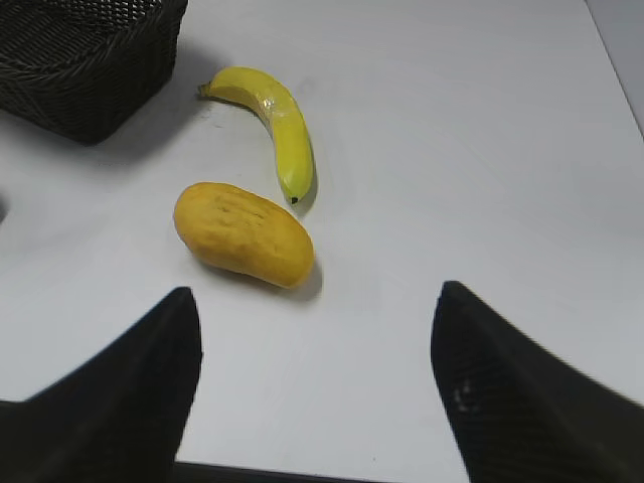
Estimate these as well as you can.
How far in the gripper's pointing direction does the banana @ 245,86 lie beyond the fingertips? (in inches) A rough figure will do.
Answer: 15 inches
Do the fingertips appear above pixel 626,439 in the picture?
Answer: yes
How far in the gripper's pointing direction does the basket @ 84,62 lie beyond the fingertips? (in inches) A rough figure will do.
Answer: 12 inches
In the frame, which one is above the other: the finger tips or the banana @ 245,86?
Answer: the banana @ 245,86
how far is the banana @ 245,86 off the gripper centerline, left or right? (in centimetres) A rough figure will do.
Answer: left 6 centimetres
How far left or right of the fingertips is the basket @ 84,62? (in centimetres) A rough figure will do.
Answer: left 17 centimetres
